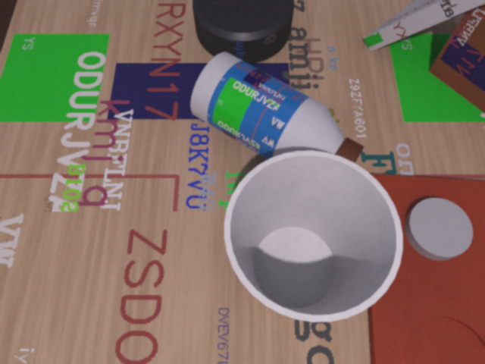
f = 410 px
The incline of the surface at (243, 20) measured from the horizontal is 0 degrees.
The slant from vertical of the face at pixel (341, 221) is 9 degrees.
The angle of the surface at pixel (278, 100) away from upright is 89 degrees.
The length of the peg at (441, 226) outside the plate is 1 cm.
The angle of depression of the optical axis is 66 degrees.
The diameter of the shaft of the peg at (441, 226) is 4 cm.
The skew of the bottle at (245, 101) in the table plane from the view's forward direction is 55 degrees.
